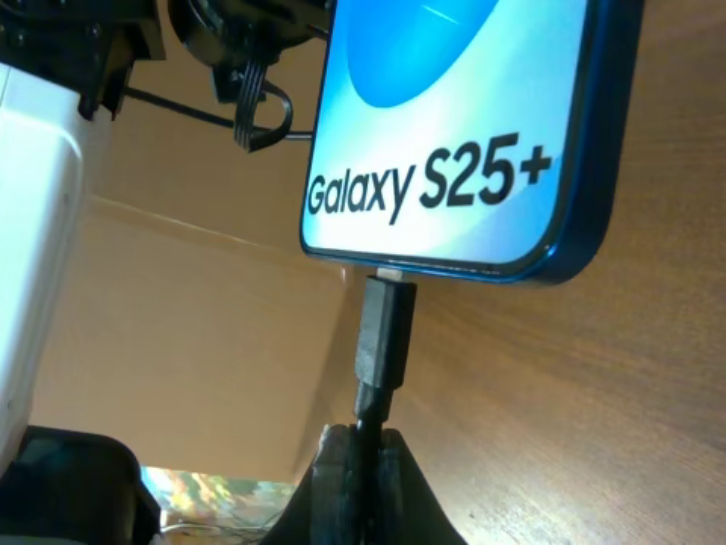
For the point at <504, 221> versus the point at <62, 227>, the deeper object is the point at <62, 227>.
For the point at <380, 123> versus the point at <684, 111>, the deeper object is the point at <684, 111>.
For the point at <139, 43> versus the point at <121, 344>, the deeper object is the point at <121, 344>.
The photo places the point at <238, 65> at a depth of 247 mm.
